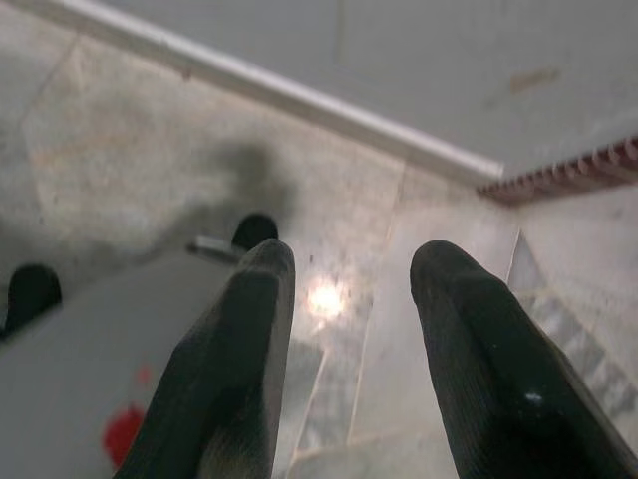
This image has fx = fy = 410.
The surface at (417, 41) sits 372 mm from the camera.
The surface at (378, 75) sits 455 mm from the camera.
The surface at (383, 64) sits 430 mm from the camera.
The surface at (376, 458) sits 647 mm from the camera.
